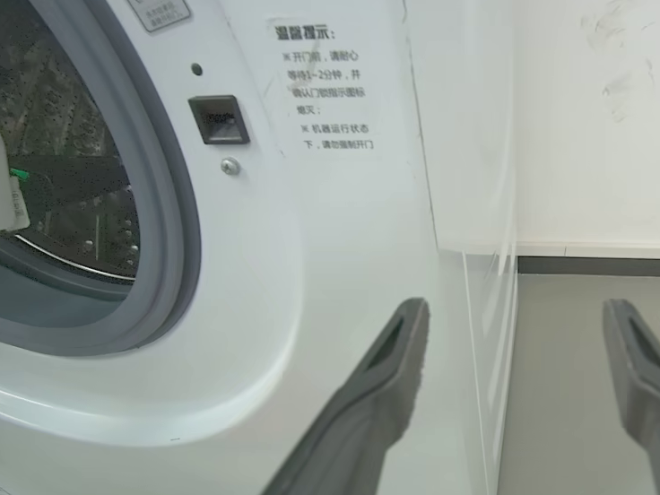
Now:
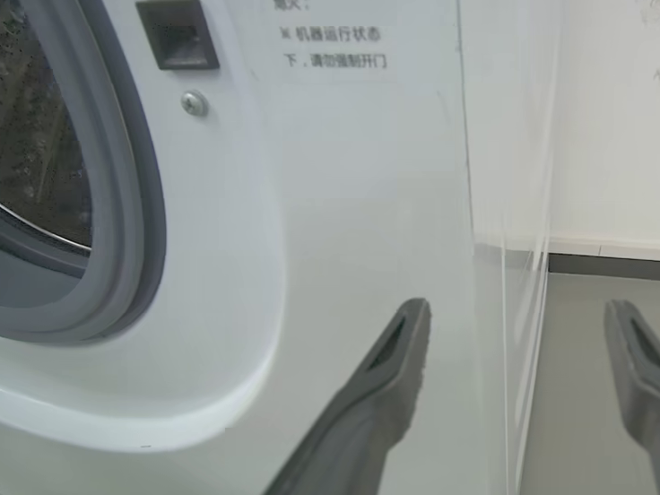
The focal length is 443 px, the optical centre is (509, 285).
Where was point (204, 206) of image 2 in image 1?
[234, 239]
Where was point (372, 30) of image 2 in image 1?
[363, 126]
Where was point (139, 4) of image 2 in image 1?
[190, 101]
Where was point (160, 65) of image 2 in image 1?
[205, 141]
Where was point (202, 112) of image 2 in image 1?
[236, 172]
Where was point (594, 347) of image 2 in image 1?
[563, 339]
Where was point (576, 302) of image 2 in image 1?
[545, 299]
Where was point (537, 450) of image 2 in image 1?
[514, 433]
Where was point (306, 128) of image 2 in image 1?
[318, 187]
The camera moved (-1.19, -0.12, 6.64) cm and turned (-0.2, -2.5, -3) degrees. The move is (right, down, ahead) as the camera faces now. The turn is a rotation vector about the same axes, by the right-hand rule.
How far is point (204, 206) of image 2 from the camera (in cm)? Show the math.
In image 1: (234, 239)
Lens distortion: small
Corrected for the turn = (234, 239) rotated by (0.2, 2.5, 3) degrees = (263, 225)
Disparity in x = 263 - 204 = 59 px
Pixels from centre = 263 - 509 = -246 px
Depth = (focal length * move right - pixels from centre * move ahead) / disparity = (443 * (-1.19) - (-246) * 6.64) / 59 = (-527.17 - (-1633.44)) / 59 = 1106.27 / 59 = 18.8 cm
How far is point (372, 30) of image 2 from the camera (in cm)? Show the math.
In image 1: (363, 126)
Lens distortion: small
Corrected for the turn = (363, 126) rotated by (0.2, 2.5, 3) degrees = (392, 119)
Disparity in y = 119 - 30 = 89 px
Pixels from centre = 119 - 285 = -166 px
Depth = (focal length * move down - pixels from centre * move ahead) / disparity = (443 * (-0.12) - (-166) * 6.64) / 89 = (-53.16 - (-1102.24)) / 89 = 1049.08 / 89 = 11.8 cm
